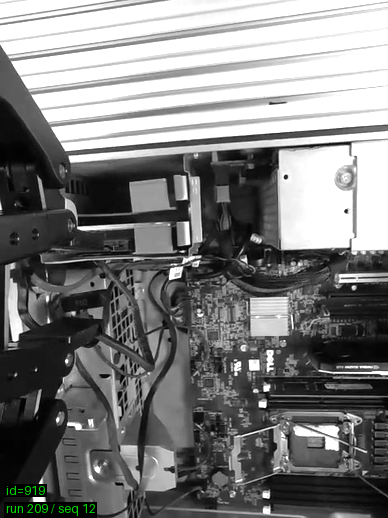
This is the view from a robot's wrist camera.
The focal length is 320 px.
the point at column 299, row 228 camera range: 20.1 cm
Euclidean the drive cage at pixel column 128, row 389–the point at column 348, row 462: 27.2 cm
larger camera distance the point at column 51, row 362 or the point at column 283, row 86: the point at column 283, row 86
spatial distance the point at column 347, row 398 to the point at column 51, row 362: 35.4 cm
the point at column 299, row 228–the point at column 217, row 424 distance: 28.3 cm
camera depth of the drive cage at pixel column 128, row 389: 34.1 cm
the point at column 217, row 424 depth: 37.9 cm
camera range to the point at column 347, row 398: 35.0 cm
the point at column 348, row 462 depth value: 37.0 cm
